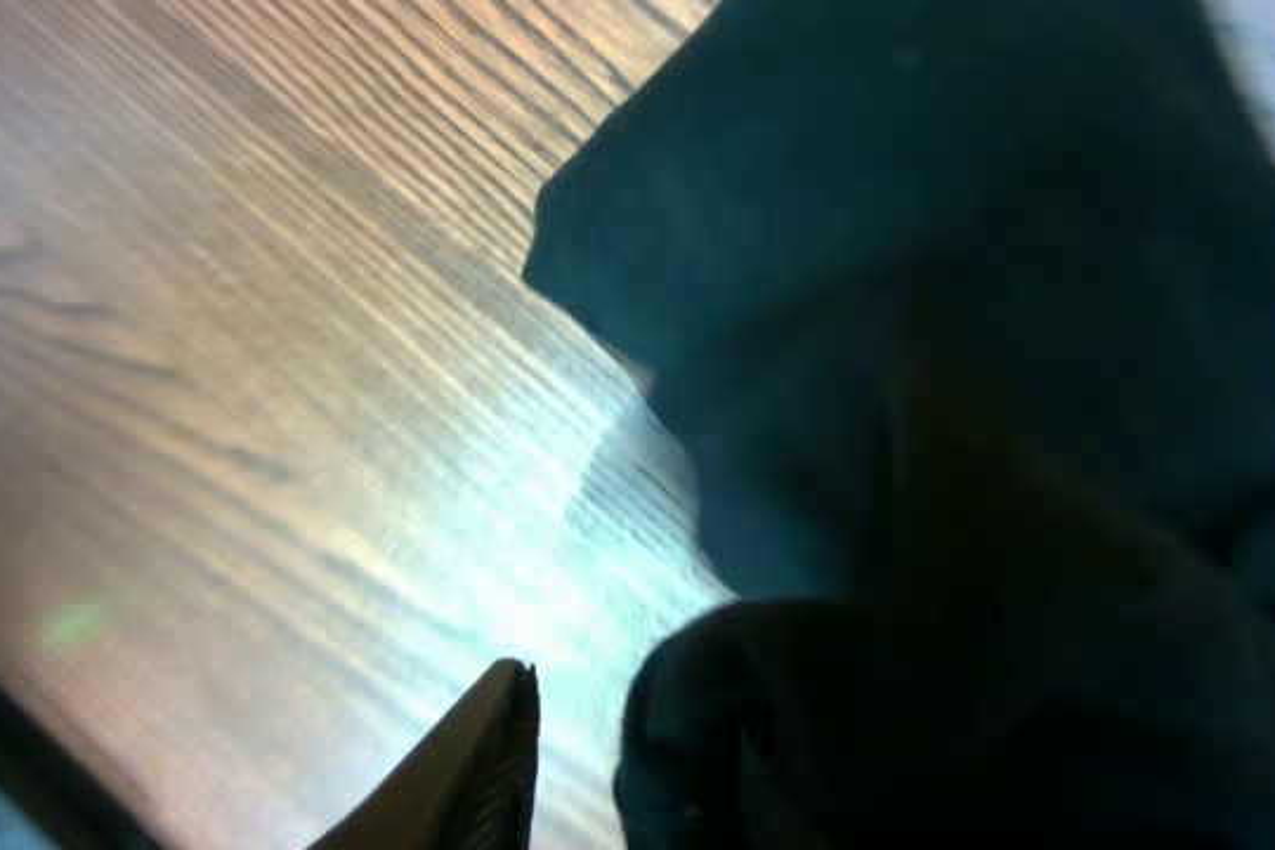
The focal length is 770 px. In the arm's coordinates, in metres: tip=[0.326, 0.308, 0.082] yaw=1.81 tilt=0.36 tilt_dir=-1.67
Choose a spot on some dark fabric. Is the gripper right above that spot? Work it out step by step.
Dark fabric: at (966, 270)
Spot straight below the gripper: (750, 471)
Offset right in the image ~ 0.039 m
Offset up in the image ~ 0.045 m
Image right, in the arm's axes = (cos(yaw), sin(yaw)) = (cos(1.81), sin(1.81)) = (-0.237, 0.972)
Image up, in the arm's axes = (-sin(yaw), cos(yaw)) = (-0.972, -0.237)
Move = offset right * image right + offset up * image up = 0.039 * (-0.237, 0.972) + 0.045 * (-0.972, -0.237) = (-0.053, 0.027) m
Goal = tip + move = (0.326, 0.308) + (-0.053, 0.027) = (0.273, 0.335) m
Distance to move = sqrt((-0.053)**2 + 0.027**2) = 0.059 m
Lined up (within 0.02 m)? 0.059 >= 0.02, so no
